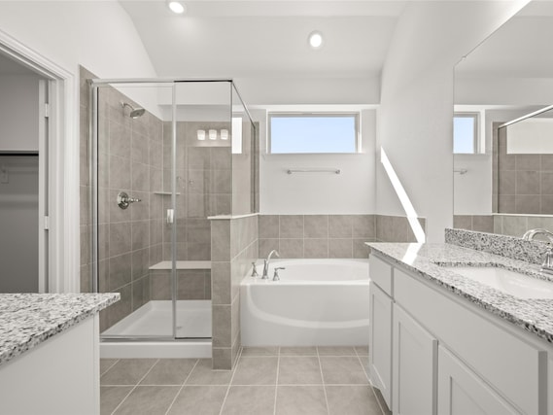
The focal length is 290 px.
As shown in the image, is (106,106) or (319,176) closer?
(106,106)

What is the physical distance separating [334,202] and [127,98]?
2224 mm

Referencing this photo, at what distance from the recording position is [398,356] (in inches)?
51.9

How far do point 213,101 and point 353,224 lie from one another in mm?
1954

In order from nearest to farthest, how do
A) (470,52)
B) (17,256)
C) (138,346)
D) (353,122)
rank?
(470,52)
(138,346)
(17,256)
(353,122)

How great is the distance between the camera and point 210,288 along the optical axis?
2230 millimetres

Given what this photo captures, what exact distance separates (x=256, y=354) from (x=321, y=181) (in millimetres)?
1901

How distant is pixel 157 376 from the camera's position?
1985mm

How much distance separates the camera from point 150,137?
8.08 feet

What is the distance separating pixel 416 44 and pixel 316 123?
4.34ft

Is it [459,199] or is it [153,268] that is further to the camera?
[153,268]

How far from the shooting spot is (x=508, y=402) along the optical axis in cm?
68

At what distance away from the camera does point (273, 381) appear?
189cm

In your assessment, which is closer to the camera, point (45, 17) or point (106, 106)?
point (45, 17)

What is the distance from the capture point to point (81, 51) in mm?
2177

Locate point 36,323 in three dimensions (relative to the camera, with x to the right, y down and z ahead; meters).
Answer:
(-0.52, 0.25, 0.67)

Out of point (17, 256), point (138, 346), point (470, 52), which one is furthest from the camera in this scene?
point (17, 256)

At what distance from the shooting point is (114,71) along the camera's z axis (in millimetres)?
2559

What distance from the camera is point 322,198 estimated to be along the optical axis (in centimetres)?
333

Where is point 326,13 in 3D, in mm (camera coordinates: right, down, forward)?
(467, -1814, 2726)

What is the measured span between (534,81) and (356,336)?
1.99m

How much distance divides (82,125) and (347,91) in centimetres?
247

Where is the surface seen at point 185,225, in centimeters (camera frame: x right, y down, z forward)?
(-73, 15, 241)
